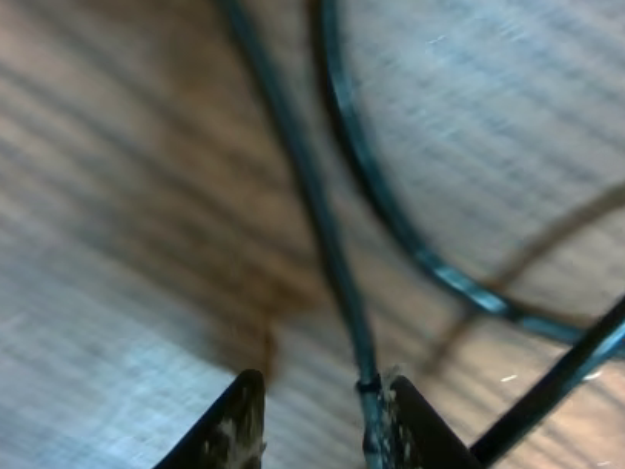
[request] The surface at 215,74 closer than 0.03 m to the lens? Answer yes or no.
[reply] No.
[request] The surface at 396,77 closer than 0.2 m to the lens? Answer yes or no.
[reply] Yes.
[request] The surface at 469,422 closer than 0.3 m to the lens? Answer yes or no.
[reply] Yes.
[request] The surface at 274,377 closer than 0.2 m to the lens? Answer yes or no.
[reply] Yes.
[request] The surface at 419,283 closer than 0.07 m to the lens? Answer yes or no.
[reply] No.
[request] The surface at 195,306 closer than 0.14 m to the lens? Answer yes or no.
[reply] Yes.
